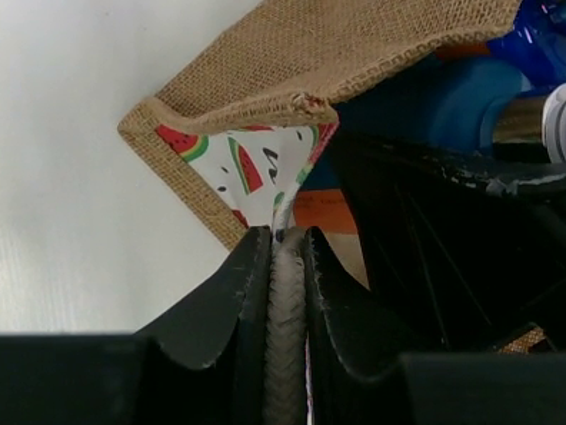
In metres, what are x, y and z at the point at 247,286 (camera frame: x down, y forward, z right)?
(0.013, 0.102, -0.006)

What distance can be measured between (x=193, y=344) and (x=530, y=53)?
0.452 ft

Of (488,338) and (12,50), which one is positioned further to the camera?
(12,50)

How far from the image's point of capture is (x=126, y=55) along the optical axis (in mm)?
248

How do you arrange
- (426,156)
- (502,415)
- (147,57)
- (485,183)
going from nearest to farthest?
(502,415)
(485,183)
(426,156)
(147,57)

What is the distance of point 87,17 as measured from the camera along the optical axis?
24.0 centimetres

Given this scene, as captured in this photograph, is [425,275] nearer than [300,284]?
No

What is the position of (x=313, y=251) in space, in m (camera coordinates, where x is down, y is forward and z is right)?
(0.008, 0.124, 0.007)

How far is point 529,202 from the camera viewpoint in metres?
0.10

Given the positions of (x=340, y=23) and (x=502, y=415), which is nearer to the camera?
(x=502, y=415)

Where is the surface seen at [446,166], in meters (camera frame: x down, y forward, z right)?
(-0.011, 0.128, 0.037)

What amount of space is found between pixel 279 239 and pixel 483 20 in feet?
0.27

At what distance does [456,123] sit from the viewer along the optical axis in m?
0.15

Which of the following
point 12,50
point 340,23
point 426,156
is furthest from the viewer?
point 12,50

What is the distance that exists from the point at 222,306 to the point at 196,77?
176 millimetres

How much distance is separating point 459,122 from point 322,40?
7.6 cm

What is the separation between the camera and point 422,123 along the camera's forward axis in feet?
0.52

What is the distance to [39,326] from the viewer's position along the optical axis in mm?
238

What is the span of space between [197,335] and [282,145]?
0.250ft

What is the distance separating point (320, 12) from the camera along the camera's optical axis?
0.22 m

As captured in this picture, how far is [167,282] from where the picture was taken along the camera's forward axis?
26.0cm

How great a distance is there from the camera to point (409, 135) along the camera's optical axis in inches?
6.30

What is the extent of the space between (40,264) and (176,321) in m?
0.17
